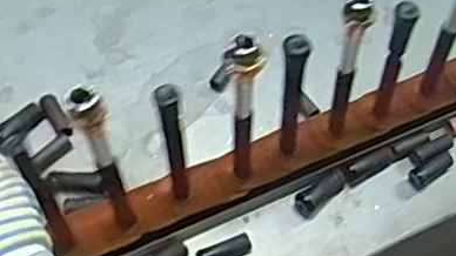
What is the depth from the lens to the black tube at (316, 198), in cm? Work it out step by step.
Edges: (297, 212), (342, 171)
True span parallel to the image plane ≈ 5.8 cm
Span in pixels = sqrt((342 - 297)^2 + (212 - 171)^2) = 61 px
Focal length ≈ 660 px
Distance = focal length * true span / span in pixels = 660 * 5.8 / 61 = 62.8 cm
